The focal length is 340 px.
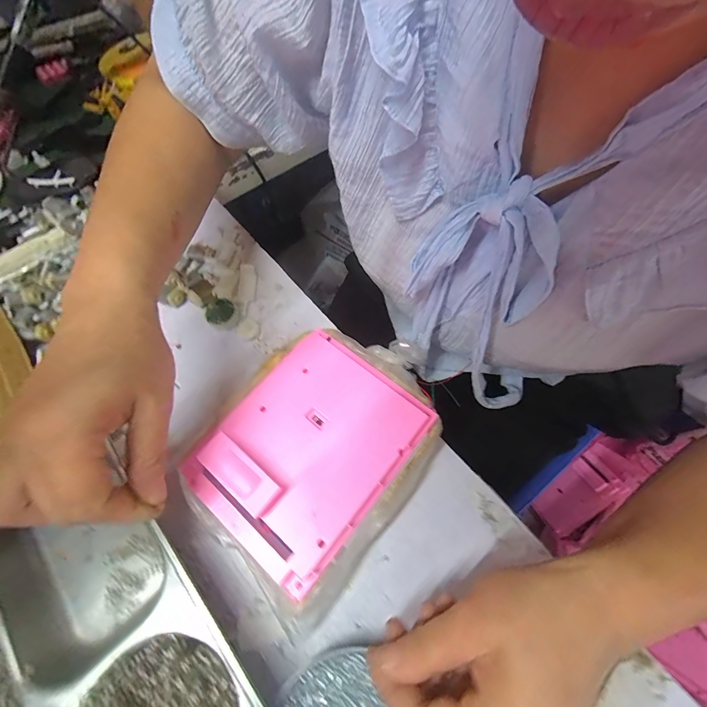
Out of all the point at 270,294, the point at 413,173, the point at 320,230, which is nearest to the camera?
the point at 413,173

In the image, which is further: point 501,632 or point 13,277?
point 13,277

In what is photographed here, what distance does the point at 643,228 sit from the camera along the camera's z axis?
17.5 centimetres

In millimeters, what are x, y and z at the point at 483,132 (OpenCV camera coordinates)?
(69, -117, 181)

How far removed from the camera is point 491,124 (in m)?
0.18

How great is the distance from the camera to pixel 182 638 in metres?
0.23

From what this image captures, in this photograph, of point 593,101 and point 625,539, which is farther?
point 625,539

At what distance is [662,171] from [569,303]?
0.08 m

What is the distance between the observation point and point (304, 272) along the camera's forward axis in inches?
34.95

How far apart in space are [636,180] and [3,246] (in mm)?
613

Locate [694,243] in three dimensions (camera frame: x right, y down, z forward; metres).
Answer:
(0.168, -0.054, 0.168)

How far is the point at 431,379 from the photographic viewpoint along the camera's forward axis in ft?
1.24

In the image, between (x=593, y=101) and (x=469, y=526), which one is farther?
(x=469, y=526)

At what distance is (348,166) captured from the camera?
250 mm

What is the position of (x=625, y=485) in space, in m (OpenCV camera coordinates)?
(0.492, 0.238, 0.619)

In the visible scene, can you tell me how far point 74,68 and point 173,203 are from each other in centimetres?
59.6

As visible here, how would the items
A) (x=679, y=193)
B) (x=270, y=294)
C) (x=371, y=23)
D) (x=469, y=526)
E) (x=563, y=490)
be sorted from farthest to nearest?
(x=563, y=490) → (x=270, y=294) → (x=469, y=526) → (x=371, y=23) → (x=679, y=193)

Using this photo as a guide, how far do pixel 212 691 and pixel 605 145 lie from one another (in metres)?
0.37

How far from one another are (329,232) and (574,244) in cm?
73.6

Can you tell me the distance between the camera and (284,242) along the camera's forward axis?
1004mm

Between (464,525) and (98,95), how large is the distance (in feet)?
2.51

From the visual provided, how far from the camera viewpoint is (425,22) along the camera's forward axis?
0.572 ft

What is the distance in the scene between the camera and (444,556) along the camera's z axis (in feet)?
0.88
